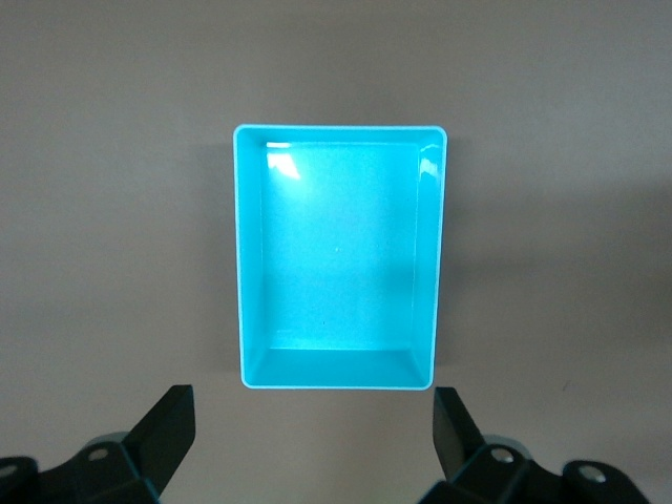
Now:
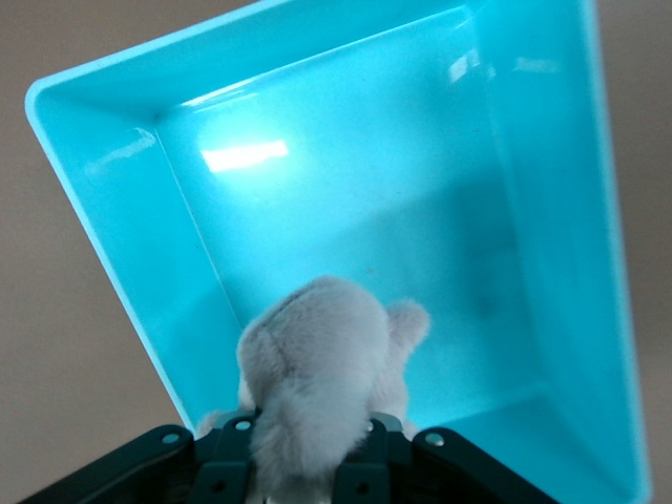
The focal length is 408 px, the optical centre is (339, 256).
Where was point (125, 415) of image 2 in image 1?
[181, 291]
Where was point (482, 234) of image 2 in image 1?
[400, 251]
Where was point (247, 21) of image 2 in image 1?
[326, 130]
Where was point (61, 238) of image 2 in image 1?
[192, 186]
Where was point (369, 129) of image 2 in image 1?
[360, 183]
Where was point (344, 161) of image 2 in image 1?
[344, 194]
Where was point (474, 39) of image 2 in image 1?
[419, 159]
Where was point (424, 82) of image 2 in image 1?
[392, 171]
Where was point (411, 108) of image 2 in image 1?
[382, 180]
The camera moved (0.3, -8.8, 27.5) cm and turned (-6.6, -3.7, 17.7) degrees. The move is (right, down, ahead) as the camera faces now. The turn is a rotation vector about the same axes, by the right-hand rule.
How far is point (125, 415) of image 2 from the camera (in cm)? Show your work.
Match in image 1: (181, 291)
Lens distortion: small
Without the rotation = (181, 291) rotated by (6.6, 3.7, -17.7) degrees = (222, 285)
Parallax in y = 285 - 415 = -130 px
Pixels from centre = 285 - 256 = 29 px
Depth = (focal length · move down - pixels from centre · move ahead) / parallax = (408 · (-8.8) - 29 · 27.5) / (-130) = (-3590.4 - 797.5) / (-130) = -4387.9 / (-130) = 33.8 cm
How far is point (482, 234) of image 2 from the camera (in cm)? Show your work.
Match in image 1: (400, 251)
Lens distortion: small
Without the rotation = (400, 251) rotated by (6.6, 3.7, -17.7) degrees = (416, 181)
Parallax in x = 416 - 482 = -66 px
Pixels from centre = 416 - 339 = 77 px
Depth = (focal length · move right - pixels from centre · move ahead) / parallax = (408 · 0.3 - 77 · 27.5) / (-66) = (122.4 - 2117.5) / (-66) = -1995.1 / (-66) = 30.2 cm
